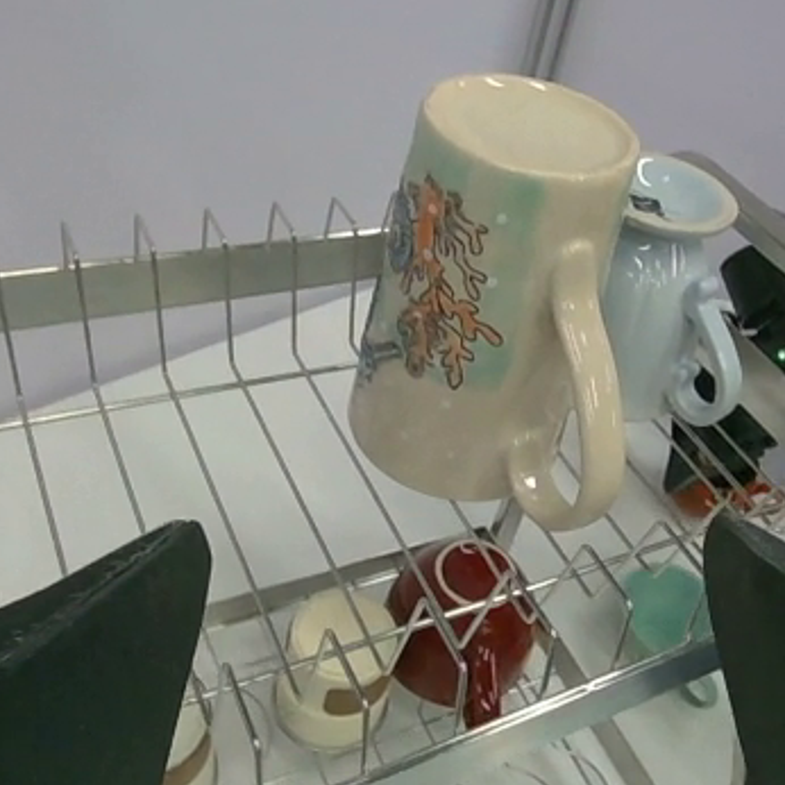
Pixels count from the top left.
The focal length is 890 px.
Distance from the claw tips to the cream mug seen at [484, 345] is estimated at 6.4 in.
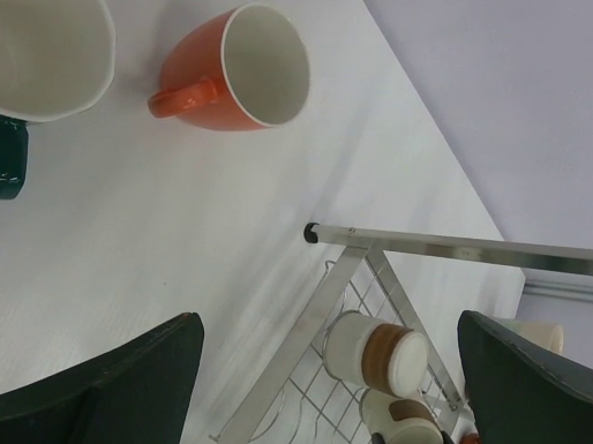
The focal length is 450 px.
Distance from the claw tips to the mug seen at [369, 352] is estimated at 11.4 in.
